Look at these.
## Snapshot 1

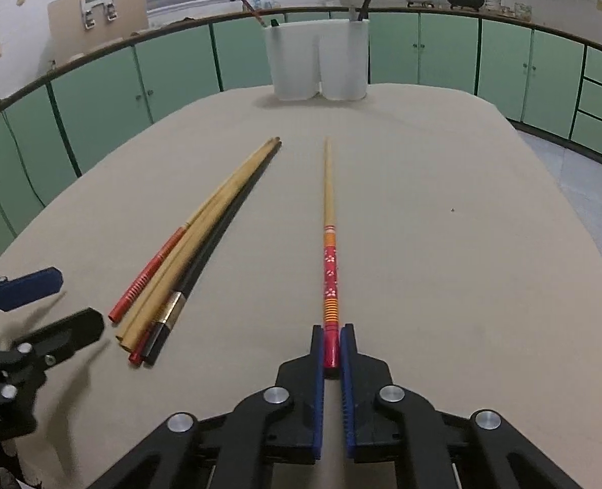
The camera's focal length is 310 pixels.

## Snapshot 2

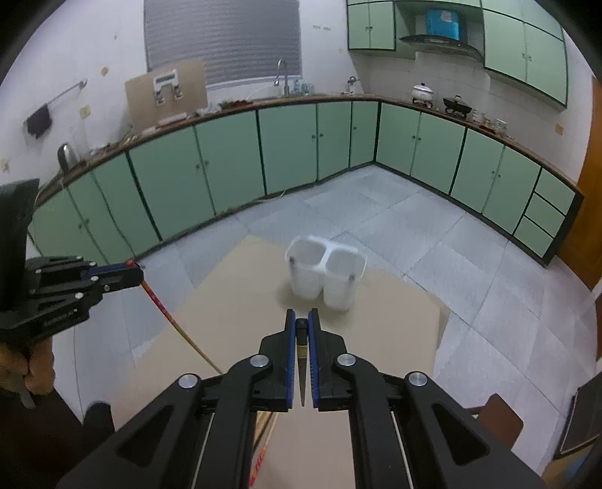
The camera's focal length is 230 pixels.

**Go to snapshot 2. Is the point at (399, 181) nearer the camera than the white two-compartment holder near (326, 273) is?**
no

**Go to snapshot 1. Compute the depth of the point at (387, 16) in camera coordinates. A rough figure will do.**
The depth is 1842 mm.

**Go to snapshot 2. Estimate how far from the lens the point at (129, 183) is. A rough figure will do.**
1036 mm.

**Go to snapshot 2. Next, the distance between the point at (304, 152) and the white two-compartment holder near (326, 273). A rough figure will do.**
Just about 1552 mm.

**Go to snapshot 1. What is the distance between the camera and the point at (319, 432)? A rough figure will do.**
The camera is 67 mm from the point at (319, 432).

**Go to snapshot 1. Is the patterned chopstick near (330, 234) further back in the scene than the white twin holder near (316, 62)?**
no

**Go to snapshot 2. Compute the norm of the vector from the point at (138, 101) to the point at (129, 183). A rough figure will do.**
Roughly 550 mm in a straight line.

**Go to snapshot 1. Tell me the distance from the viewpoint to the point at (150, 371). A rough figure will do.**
It's 126 mm away.

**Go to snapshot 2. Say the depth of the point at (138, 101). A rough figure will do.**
929 mm, roughly.

